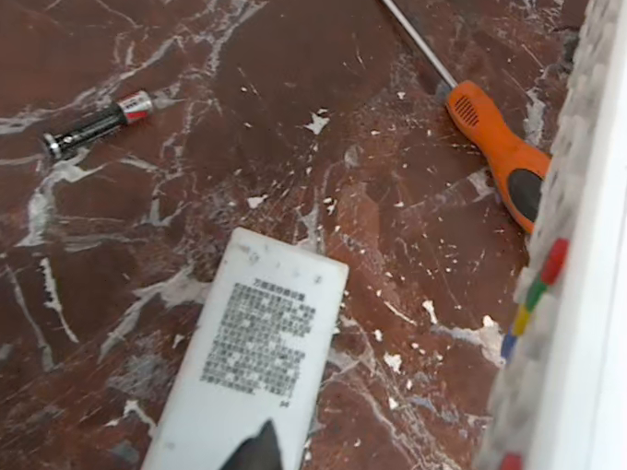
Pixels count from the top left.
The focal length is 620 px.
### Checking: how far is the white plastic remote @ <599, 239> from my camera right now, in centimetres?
9.1cm

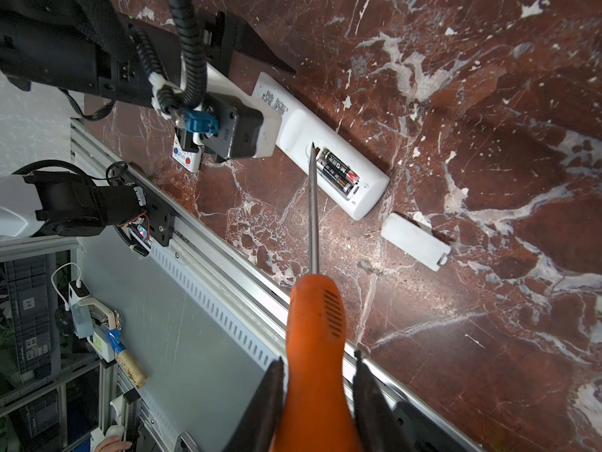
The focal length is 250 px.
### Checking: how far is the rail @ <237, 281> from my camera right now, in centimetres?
38.2cm

